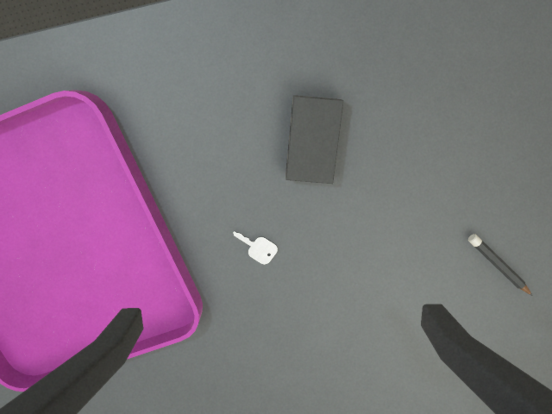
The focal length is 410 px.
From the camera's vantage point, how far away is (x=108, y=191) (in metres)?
0.443

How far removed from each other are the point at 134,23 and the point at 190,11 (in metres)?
0.055

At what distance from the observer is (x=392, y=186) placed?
446 millimetres

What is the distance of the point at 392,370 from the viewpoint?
51.5 centimetres

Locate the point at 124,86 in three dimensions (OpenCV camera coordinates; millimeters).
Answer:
(-153, -122, 414)

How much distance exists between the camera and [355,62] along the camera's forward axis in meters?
0.408

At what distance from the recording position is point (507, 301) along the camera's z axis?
0.487 metres

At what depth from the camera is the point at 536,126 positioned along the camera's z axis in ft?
1.401

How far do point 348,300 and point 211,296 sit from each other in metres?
0.161

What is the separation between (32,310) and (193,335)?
192 millimetres

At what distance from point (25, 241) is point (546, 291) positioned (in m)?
0.603

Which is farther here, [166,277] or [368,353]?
[368,353]

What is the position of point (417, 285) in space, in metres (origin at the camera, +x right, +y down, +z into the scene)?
(0.166, 0.092, 0.481)

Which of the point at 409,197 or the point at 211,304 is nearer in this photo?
the point at 409,197

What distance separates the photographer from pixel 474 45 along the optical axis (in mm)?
404

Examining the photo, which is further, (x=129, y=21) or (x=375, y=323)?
(x=375, y=323)

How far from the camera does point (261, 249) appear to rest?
0.463 metres

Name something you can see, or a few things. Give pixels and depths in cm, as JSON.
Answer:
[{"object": "key", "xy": [259, 247], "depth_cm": 46.2}, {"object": "box", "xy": [313, 139], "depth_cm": 40.7}, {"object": "tray", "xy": [79, 240], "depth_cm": 46.0}, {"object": "pencil", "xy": [498, 263], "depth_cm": 46.2}]
